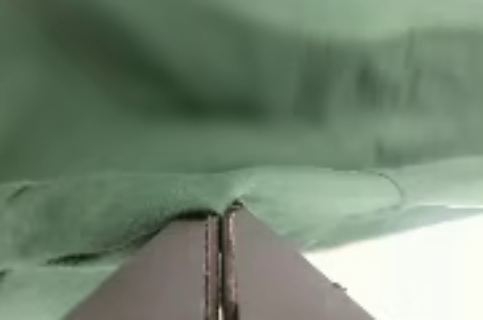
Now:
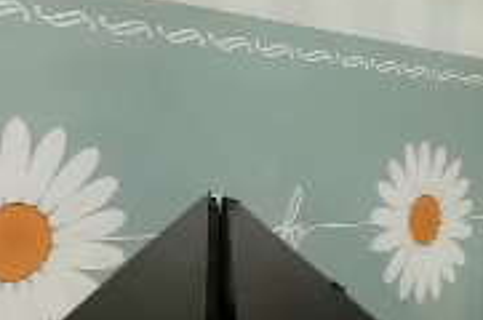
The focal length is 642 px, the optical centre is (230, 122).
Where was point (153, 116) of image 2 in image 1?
out of view
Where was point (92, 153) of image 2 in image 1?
out of view
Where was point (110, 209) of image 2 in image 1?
out of view
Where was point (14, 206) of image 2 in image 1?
out of view
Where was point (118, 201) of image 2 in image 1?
out of view
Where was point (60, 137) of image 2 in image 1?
out of view
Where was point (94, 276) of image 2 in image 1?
out of view
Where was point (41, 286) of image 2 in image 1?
out of view
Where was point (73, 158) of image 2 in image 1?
out of view
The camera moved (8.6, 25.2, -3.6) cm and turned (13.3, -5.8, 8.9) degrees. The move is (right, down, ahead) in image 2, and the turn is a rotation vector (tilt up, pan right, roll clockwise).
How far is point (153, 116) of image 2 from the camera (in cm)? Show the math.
Same point in image 1: out of view, so can't triangulate
Depth by eye ~ 35.5 cm
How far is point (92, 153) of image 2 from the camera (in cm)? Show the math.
Same point in image 1: out of view, so can't triangulate
Depth by eye ~ 33.4 cm
